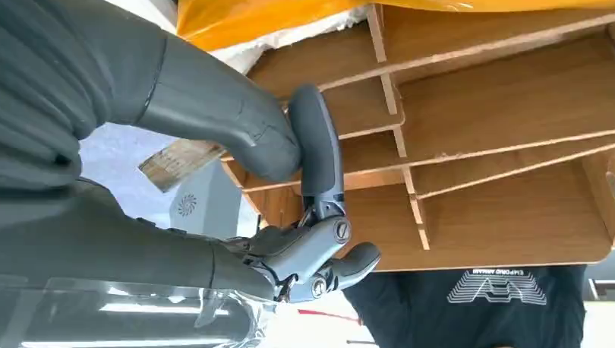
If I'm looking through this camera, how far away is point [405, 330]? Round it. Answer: about 68 centimeters
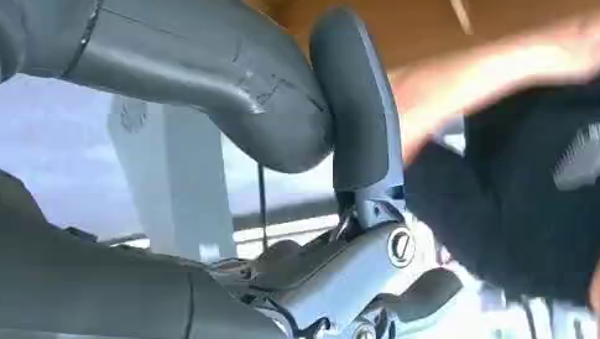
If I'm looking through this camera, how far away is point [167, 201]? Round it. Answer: about 124 centimeters
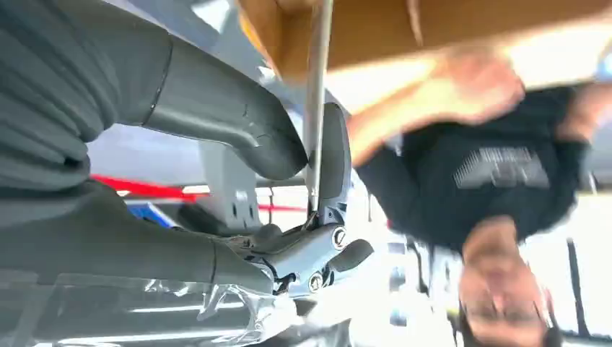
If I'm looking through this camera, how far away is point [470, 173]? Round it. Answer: about 74 centimeters
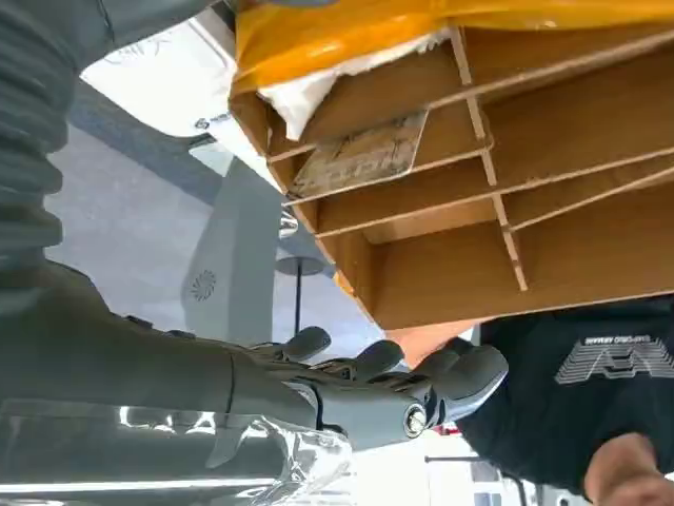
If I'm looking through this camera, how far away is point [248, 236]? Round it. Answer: about 141 centimeters
